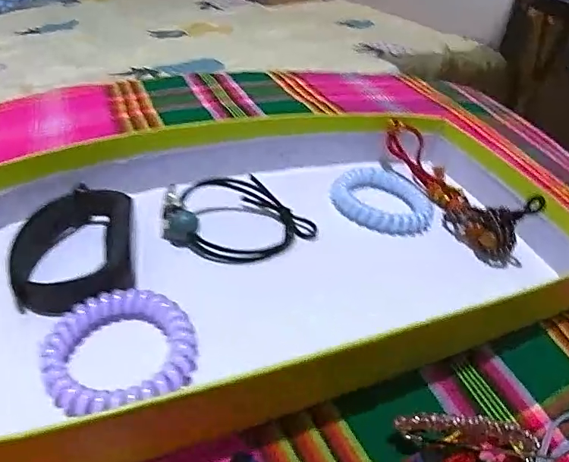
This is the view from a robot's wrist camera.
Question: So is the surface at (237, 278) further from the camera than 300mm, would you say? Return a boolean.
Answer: False

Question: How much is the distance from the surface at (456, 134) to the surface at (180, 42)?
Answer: Around 674mm

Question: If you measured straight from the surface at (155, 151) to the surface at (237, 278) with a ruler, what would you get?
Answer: Around 86mm

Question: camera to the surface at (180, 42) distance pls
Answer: Around 811mm

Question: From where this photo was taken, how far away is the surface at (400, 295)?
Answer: Around 189mm

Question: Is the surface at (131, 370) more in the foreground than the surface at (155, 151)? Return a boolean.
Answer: True

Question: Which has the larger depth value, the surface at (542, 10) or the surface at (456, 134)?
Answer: The surface at (542, 10)

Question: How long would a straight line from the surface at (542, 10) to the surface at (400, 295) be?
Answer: Around 674mm

